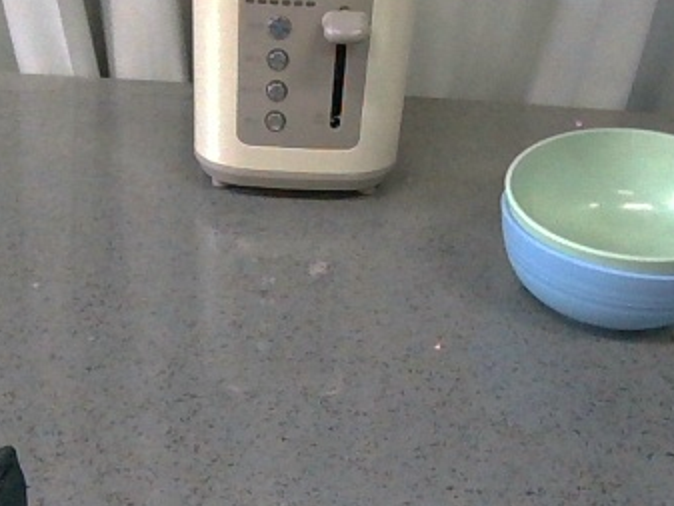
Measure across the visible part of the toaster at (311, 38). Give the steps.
True size ≈ 14.0 cm
Endpoints: (194, 34), (408, 43)
Size in pixels = √((408 − 194)² + (43 − 34)²) = 214 px
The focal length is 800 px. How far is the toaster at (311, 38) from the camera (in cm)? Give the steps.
Distance from the camera = focal length × true size / size in pixels = 800 × 14.0 / 214 = 52.3 cm
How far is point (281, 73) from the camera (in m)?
0.519
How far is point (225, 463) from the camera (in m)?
0.353
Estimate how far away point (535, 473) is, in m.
0.355
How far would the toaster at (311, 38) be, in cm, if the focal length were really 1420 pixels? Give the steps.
Distance from the camera = focal length × true size / size in pixels = 1420 × 14.0 / 214 = 92.9 cm
